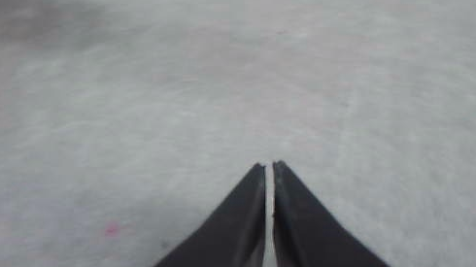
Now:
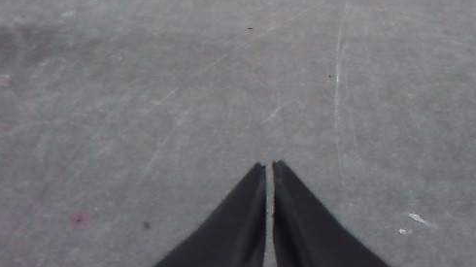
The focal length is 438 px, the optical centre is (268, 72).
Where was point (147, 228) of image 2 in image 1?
[164, 247]
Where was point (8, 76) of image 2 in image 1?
[58, 62]
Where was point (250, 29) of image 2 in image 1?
[281, 33]
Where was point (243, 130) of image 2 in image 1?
[256, 156]
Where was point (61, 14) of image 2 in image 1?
out of view
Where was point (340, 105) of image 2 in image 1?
[347, 140]
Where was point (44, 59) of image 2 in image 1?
[90, 46]
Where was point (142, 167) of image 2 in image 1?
[167, 183]
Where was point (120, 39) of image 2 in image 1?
[160, 30]
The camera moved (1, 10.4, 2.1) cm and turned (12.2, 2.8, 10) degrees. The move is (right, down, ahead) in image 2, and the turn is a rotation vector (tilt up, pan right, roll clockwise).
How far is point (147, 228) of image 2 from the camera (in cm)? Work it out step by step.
In image 1: (164, 247)
Lens distortion: small
With the camera's turn undone = (164, 247) rotated by (-12.2, -2.8, -10) degrees = (172, 390)
Parallax in y = 390 - 228 = 162 px
Pixels from centre = 390 - 72 = 318 px
Depth = (focal length × move down - pixels from centre × move ahead) / parallax = (438 × 10.4 - 318 × 2.1) / 162 = (4555.2 - 667.8) / 162 = 3887.4 / 162 = 24.0 cm
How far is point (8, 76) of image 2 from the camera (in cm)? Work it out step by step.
In image 1: (58, 62)
Lens distortion: small
With the camera's turn undone = (58, 62) rotated by (-12.2, -2.8, -10) degrees = (35, 198)
Parallax in y = 198 - 76 = 122 px
Pixels from centre = 198 - 72 = 126 px
Depth = (focal length × move down - pixels from centre × move ahead) / parallax = (438 × 10.4 - 126 × 2.1) / 122 = (4555.2 - 264.6) / 122 = 4290.6 / 122 = 35.2 cm
